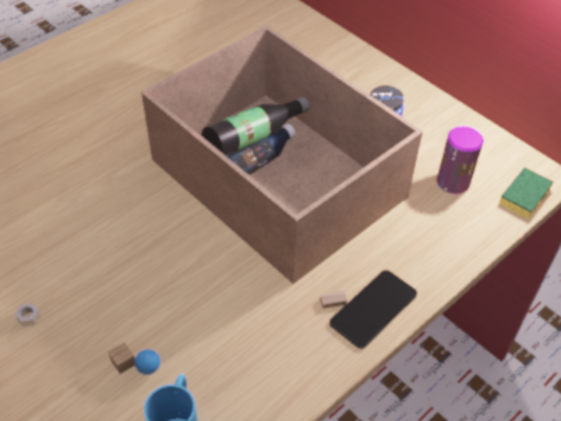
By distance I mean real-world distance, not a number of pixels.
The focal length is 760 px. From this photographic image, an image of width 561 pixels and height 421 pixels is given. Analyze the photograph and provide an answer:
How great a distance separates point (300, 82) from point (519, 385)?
1.02 meters

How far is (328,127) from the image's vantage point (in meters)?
1.50

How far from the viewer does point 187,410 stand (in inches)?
43.16

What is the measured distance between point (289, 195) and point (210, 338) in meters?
0.34

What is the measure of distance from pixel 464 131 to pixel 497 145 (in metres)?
0.19

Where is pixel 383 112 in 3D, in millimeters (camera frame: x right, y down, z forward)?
(182, -174, 1348)

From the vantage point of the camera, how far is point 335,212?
125.0cm

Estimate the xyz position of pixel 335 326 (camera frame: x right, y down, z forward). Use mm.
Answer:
(90, 190, 1235)

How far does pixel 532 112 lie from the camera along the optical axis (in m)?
1.48

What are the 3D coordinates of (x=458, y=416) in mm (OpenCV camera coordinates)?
(447, 516, 1890)

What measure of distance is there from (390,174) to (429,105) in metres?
0.36

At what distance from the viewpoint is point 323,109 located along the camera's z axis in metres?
1.48

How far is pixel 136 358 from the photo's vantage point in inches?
45.79

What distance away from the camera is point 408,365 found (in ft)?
6.50

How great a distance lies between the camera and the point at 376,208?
4.452ft

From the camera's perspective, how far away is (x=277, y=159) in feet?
4.89

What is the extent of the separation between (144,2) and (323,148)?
2.088 ft

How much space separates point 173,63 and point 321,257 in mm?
624
